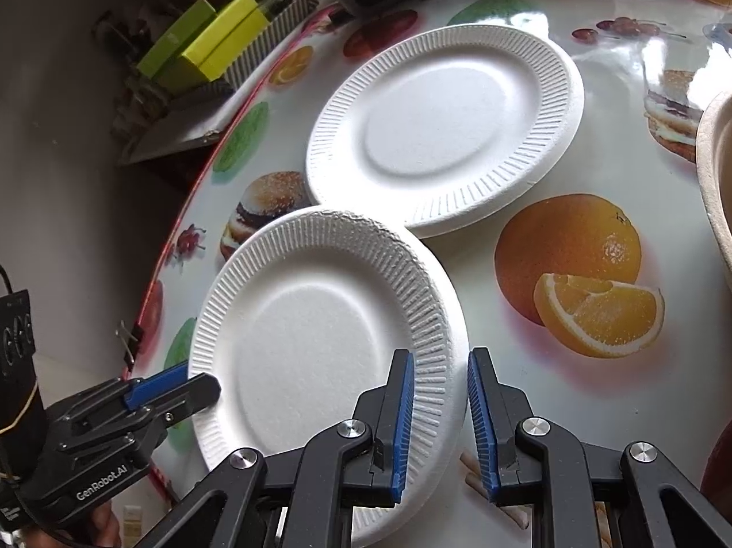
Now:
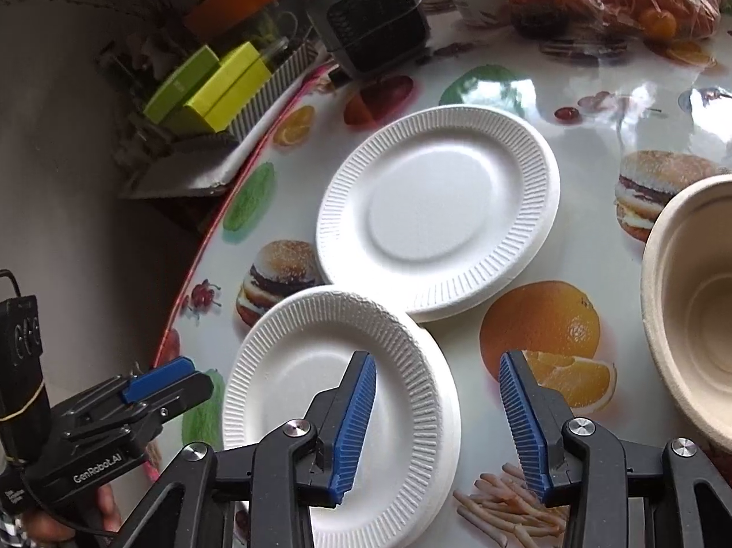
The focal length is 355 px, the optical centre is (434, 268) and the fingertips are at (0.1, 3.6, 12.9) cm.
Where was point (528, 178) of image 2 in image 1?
[547, 89]
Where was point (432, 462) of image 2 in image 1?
[439, 415]
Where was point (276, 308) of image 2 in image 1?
[256, 235]
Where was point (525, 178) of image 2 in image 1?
[543, 89]
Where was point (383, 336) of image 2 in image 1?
[381, 259]
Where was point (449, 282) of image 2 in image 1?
[456, 192]
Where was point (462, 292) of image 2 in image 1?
[472, 200]
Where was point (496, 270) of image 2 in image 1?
[513, 176]
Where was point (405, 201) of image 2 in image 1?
[407, 118]
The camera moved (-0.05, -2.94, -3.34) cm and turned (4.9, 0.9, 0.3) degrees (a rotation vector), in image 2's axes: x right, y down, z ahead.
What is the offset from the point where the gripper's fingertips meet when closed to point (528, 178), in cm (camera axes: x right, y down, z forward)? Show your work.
Match in image 1: (547, 89)
Lens distortion: too large to triangulate
Depth by eye ≈ 21.2 cm
Right of the camera ≈ 5.9 cm
Down from the camera ≈ -5.6 cm
Offset = (right, down, depth) - fingertips = (5.9, -5.6, 21.2) - (0.1, 3.6, 12.9) = (5.8, -9.2, 8.3) cm
Between the fingers? no
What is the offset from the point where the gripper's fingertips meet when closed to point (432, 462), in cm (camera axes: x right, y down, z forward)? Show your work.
Match in image 1: (439, 415)
Lens distortion: too large to triangulate
Depth by eye ≈ 15.7 cm
Right of the camera ≈ -0.1 cm
Down from the camera ≈ 9.6 cm
Offset = (right, down, depth) - fingertips = (-0.1, 9.6, 15.7) - (0.1, 3.6, 12.9) = (-0.2, 6.0, 2.8) cm
Between the fingers? no
